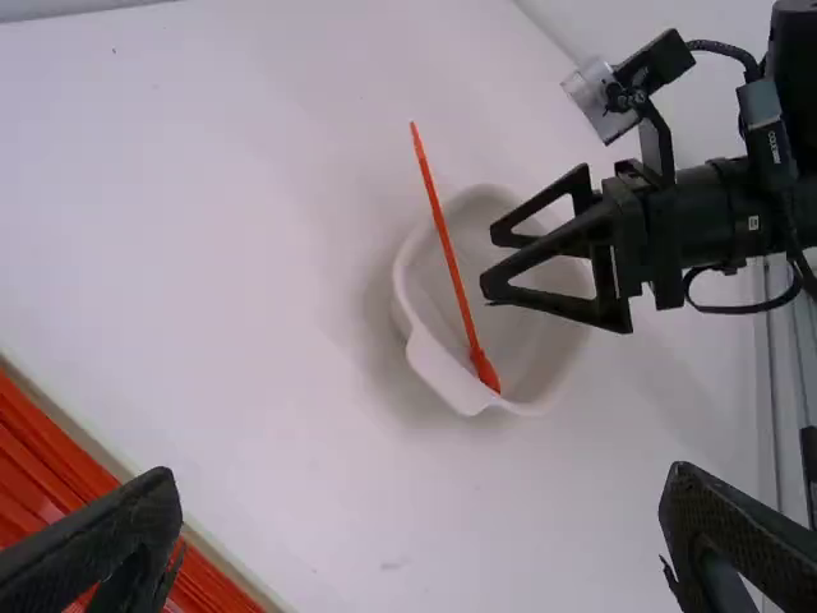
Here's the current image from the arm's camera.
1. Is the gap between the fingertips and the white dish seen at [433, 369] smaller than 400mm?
Yes.
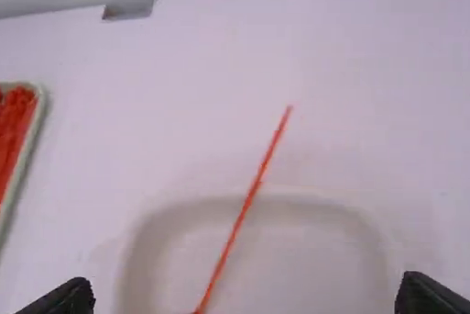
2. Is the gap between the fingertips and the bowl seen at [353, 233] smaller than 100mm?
No.
